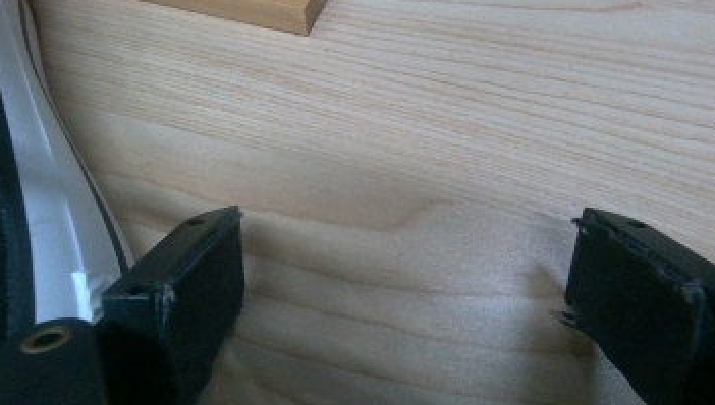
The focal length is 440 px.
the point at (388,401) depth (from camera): 0.09m
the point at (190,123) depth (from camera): 0.13m
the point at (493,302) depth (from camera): 0.10m
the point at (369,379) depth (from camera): 0.09m
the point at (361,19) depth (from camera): 0.15m
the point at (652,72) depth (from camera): 0.14m
